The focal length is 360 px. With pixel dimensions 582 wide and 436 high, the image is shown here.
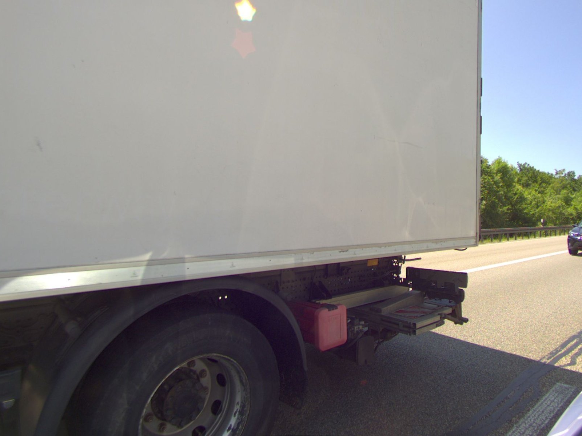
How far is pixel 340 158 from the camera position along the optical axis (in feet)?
7.34

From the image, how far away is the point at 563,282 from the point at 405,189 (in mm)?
7524

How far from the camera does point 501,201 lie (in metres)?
38.3

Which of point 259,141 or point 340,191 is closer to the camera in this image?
point 259,141

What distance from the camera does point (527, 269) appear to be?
32.8 feet

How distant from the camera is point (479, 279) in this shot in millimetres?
8297

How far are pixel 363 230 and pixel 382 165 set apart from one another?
19.8 inches

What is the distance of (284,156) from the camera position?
1.94 metres

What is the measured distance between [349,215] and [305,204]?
0.35 metres

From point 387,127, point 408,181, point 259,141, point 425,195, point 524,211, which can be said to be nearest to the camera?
point 259,141

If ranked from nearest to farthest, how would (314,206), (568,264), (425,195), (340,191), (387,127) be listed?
(314,206)
(340,191)
(387,127)
(425,195)
(568,264)

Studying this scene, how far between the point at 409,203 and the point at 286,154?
4.21 feet

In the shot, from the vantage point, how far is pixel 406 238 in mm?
2786

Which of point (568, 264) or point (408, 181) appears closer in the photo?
point (408, 181)

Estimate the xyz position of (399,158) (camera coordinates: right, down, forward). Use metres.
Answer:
(0.84, -0.45, 2.77)

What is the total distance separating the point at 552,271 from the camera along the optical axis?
9509mm

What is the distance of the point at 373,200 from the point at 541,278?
815 centimetres

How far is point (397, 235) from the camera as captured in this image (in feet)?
9.09

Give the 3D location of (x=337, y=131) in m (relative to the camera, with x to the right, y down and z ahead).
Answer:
(0.31, -0.54, 2.32)

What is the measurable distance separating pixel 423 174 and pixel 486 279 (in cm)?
658

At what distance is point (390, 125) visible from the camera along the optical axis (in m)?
2.69

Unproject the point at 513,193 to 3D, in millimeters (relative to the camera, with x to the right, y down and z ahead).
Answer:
(26182, -2803, 41458)
